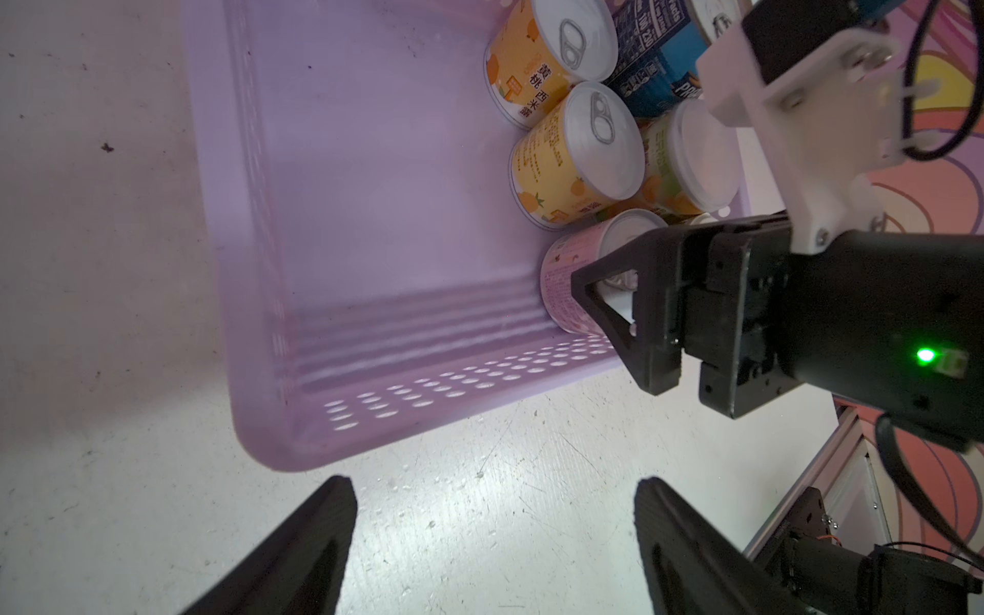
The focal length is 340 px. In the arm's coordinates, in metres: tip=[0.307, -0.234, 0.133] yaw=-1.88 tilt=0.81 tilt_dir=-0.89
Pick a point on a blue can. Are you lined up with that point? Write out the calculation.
Blue can: pixel (650, 74)
Spot straight below the gripper: (390, 432)
Error right in the image ≈ 0.148 m
Error up in the image ≈ 0.221 m
Image right, in the arm's axes = (cos(yaw), sin(yaw)) = (cos(-1.88), sin(-1.88)) = (-0.304, -0.953)
Image up, in the arm's axes = (-sin(yaw), cos(yaw)) = (0.953, -0.304)
Move = error right × image right + error up × image up = 0.148 × (-0.304, -0.953) + 0.221 × (0.953, -0.304) = (0.166, -0.208) m
New position = tip + move = (0.307, -0.234) + (0.166, -0.208) = (0.473, -0.442) m
Distance to move = √(0.166² + (-0.208)²) = 0.266 m
Lined up (within 0.02 m)? 0.266 ≥ 0.02, so no
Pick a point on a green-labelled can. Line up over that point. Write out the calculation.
Green-labelled can: pixel (687, 154)
Spot straight below the gripper: (390, 432)
Error right in the image ≈ 0.167 m
Error up in the image ≈ 0.166 m
Image right, in the arm's axes = (cos(yaw), sin(yaw)) = (cos(-1.88), sin(-1.88)) = (-0.304, -0.953)
Image up, in the arm's axes = (-sin(yaw), cos(yaw)) = (0.953, -0.304)
Move = error right × image right + error up × image up = 0.167 × (-0.304, -0.953) + 0.166 × (0.953, -0.304) = (0.107, -0.210) m
New position = tip + move = (0.307, -0.234) + (0.107, -0.210) = (0.414, -0.444) m
Distance to move = √(0.107² + (-0.210)²) = 0.236 m
Lined up before moving (within 0.02 m)? 0.236 ≥ 0.02, so no
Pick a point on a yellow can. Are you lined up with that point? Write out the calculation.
Yellow can: pixel (575, 161)
Spot straight below the gripper: (390, 432)
Error right in the image ≈ 0.089 m
Error up in the image ≈ 0.150 m
Image right, in the arm's axes = (cos(yaw), sin(yaw)) = (cos(-1.88), sin(-1.88)) = (-0.304, -0.953)
Image up, in the arm's axes = (-sin(yaw), cos(yaw)) = (0.953, -0.304)
Move = error right × image right + error up × image up = 0.089 × (-0.304, -0.953) + 0.150 × (0.953, -0.304) = (0.116, -0.130) m
New position = tip + move = (0.307, -0.234) + (0.116, -0.130) = (0.423, -0.364) m
Distance to move = √(0.116² + (-0.130)²) = 0.174 m
Lined up (within 0.02 m)? 0.174 ≥ 0.02, so no
